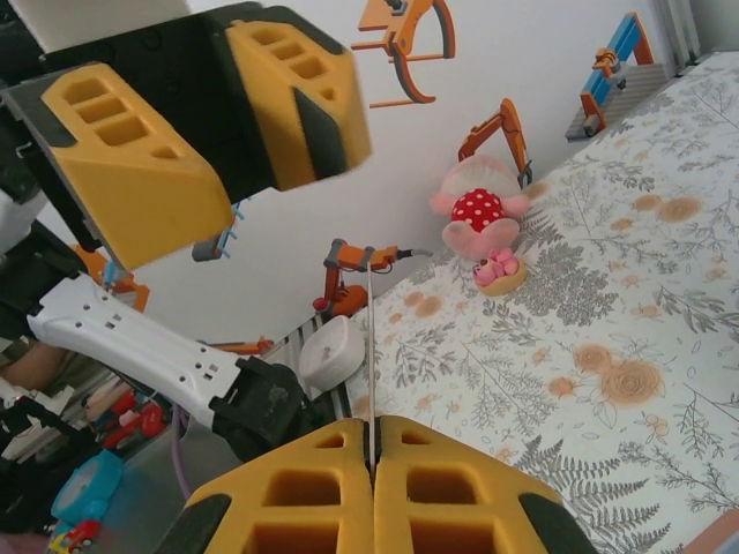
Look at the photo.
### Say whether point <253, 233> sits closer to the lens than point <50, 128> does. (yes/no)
No

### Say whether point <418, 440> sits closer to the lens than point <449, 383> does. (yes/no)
Yes

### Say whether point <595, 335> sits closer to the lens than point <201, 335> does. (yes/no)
Yes

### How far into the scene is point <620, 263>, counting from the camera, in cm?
47.5 cm

